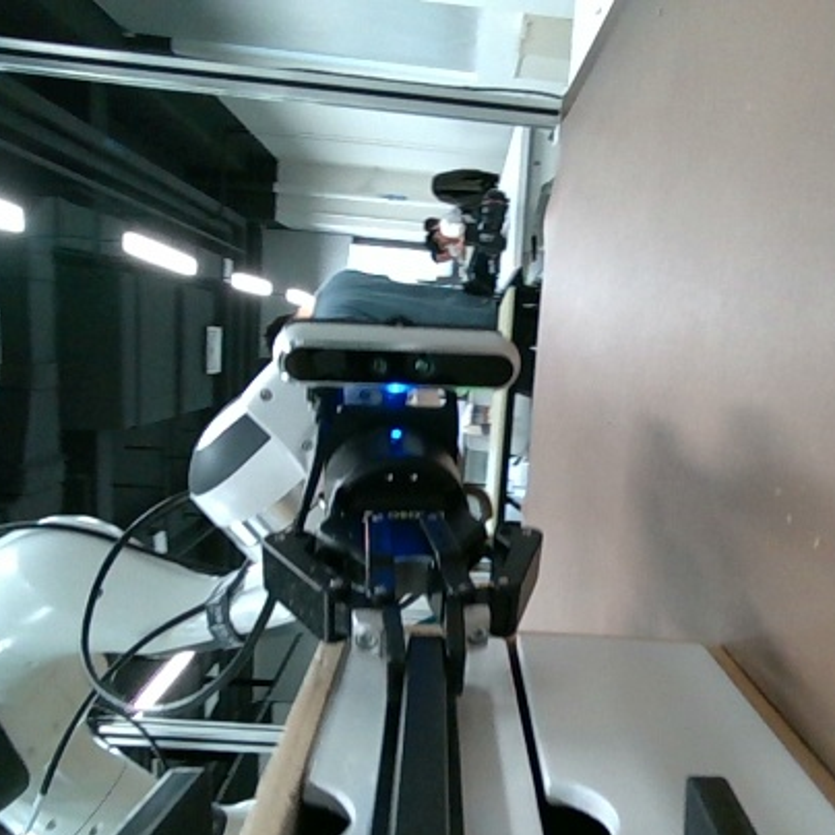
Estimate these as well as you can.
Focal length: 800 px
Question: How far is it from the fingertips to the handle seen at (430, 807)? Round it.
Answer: 4 centimeters.

